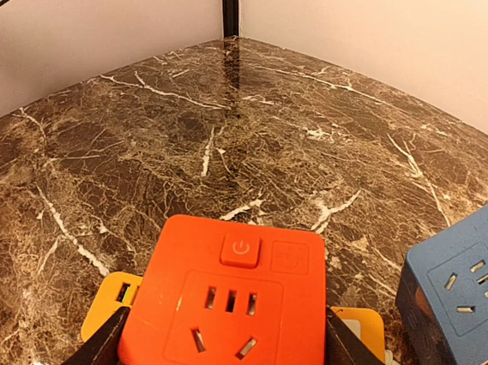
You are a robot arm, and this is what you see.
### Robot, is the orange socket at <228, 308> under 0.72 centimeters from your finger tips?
Nope

